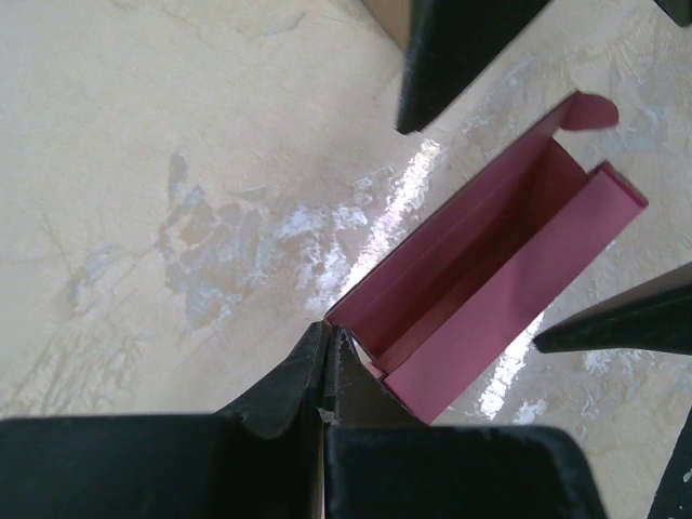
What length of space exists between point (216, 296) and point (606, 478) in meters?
0.238

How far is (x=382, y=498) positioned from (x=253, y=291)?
0.235 meters

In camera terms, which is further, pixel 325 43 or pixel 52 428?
pixel 325 43

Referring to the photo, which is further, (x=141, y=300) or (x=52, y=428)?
(x=141, y=300)

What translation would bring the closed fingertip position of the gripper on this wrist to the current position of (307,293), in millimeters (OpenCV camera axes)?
(-19, -6, 104)

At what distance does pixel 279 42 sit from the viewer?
286 mm

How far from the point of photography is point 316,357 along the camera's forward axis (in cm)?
10.8

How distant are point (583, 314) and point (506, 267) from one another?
0.049 m

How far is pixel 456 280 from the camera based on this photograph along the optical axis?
0.765 ft

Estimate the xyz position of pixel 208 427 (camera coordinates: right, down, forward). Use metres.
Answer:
(-0.011, 0.013, 0.033)

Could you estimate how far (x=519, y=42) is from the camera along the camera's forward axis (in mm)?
269

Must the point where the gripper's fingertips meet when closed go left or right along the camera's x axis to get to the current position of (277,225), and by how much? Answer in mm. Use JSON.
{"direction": "left", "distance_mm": 39}

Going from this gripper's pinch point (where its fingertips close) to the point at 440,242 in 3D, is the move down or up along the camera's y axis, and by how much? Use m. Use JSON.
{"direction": "up", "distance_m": 0.033}

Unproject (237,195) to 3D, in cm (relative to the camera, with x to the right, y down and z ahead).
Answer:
(-7.4, -4.3, 26.8)

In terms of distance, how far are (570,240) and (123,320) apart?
0.251 meters

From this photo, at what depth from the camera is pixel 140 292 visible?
263 mm

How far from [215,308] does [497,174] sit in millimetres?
179

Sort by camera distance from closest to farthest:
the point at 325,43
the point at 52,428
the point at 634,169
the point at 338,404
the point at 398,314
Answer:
the point at 52,428 < the point at 338,404 < the point at 398,314 < the point at 634,169 < the point at 325,43

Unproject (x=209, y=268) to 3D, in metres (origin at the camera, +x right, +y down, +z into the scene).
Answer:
(-0.089, 0.004, 0.261)

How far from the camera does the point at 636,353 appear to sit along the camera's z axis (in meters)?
0.228

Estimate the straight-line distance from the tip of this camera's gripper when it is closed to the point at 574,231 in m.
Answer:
0.101

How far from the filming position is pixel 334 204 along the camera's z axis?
0.261m

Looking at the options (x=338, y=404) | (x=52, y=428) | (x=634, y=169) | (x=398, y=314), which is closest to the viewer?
(x=52, y=428)

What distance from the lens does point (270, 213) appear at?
0.264m

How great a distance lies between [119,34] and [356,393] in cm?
33.4

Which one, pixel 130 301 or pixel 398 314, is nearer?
pixel 398 314

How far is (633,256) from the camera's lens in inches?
9.37
